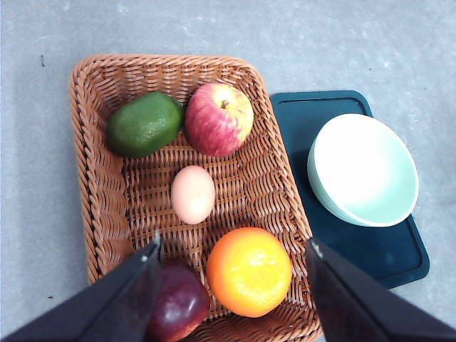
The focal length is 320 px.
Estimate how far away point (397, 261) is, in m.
0.409
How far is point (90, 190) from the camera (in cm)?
26.9
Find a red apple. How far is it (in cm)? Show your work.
Position in the image: (219, 114)
Opposite edges: (207, 154), (229, 86)
Size in the image = sqrt((229 - 207)^2 + (154 - 86)^2) = 71 px
True size ≈ 7.4 cm
Distance from the camera = focal length * true size / size in the image = 320 * 7.4 / 71 = 33.4 cm
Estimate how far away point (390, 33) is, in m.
0.579
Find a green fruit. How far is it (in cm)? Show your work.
Position in the image: (146, 124)
Opposite edges: (108, 145), (181, 104)
Size in the image = sqrt((181 - 108)^2 + (145 - 104)^2) = 84 px
True size ≈ 8.3 cm
Distance from the camera = focal length * true size / size in the image = 320 * 8.3 / 84 = 31.6 cm
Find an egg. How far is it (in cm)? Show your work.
Position in the image: (192, 188)
Opposite edges: (193, 165), (193, 224)
Size in the image = 224 - 165 = 59 px
True size ≈ 5.9 cm
Distance from the camera = focal length * true size / size in the image = 320 * 5.9 / 59 = 32.0 cm
